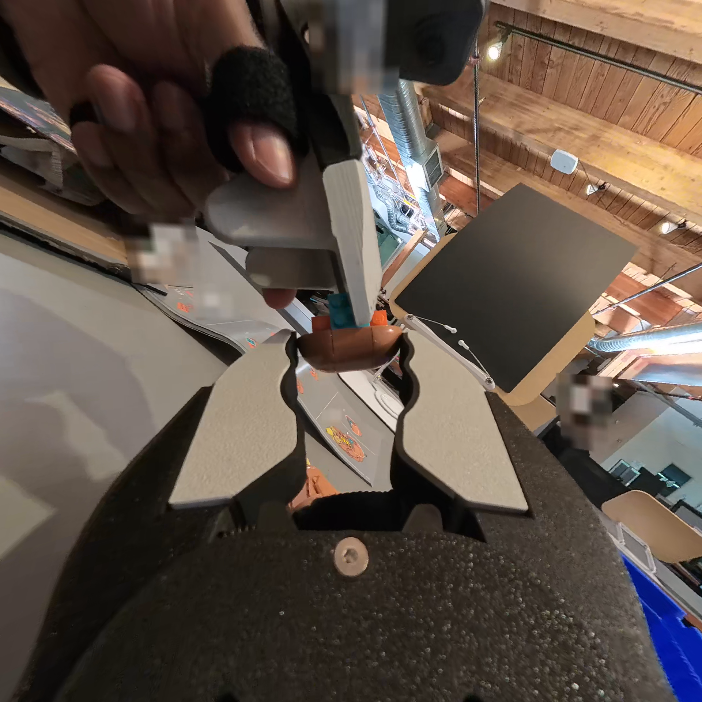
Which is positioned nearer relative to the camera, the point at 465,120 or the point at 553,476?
the point at 553,476

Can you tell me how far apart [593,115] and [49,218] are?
161.61 inches

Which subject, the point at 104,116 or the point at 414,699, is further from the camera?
the point at 104,116

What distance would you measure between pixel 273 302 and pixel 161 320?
22.4 centimetres

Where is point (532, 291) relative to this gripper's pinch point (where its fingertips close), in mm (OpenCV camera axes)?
(354, -107, 429)

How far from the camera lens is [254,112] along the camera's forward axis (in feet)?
0.311

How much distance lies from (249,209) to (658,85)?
12.240 feet

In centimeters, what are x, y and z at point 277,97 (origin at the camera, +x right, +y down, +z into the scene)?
(-2.4, -8.3, 9.7)

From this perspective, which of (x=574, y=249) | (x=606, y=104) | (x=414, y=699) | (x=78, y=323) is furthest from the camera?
(x=606, y=104)

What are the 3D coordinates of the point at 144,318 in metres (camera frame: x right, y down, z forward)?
(-0.215, -0.034, 0.306)

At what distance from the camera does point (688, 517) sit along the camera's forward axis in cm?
179.5

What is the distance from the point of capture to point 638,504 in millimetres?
1422

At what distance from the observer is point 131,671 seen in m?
0.038

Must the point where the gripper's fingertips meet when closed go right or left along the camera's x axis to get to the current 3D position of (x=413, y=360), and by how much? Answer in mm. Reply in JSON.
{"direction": "right", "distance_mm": 23}

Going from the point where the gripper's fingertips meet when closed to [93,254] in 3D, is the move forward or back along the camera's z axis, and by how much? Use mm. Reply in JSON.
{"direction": "forward", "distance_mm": 160}

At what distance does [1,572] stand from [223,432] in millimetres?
128

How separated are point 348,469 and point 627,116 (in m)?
3.939

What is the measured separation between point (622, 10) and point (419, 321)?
2.641 m

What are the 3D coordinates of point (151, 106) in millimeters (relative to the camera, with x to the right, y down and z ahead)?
(-80, -98, 118)

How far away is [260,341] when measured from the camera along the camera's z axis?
14.52 inches

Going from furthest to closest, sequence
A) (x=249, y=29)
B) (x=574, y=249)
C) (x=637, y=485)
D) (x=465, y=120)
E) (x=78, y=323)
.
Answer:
(x=465, y=120), (x=637, y=485), (x=574, y=249), (x=78, y=323), (x=249, y=29)

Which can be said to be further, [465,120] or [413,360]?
[465,120]

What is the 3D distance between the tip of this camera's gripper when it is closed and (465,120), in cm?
501.5

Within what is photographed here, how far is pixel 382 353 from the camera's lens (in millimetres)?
121

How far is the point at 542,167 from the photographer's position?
3719mm

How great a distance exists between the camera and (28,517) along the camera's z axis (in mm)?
132

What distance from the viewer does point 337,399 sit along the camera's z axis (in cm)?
42.3
